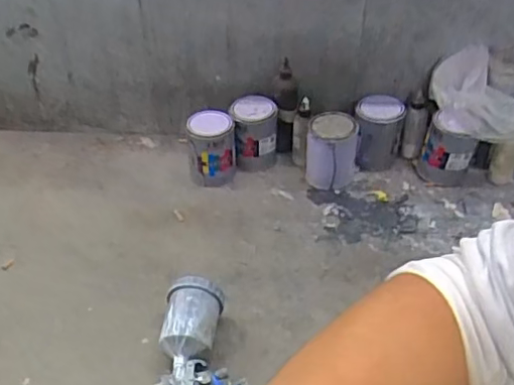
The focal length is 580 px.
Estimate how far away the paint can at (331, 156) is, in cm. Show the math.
Endpoints: (334, 111), (329, 191)
Physical size ≈ 18.1 cm
Apparent size = √((334 − 329)² + (191 − 111)²) = 80 px
Depth = focal length × physical size / apparent size = 580 × 18.1 / 80 = 131.2 cm
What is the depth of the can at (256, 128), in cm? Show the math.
Endpoints: (253, 95), (253, 172)
Physical size ≈ 18.2 cm
Apparent size = 172 − 95 = 77 px
Depth = focal length × physical size / apparent size = 580 × 18.2 / 77 = 137.1 cm
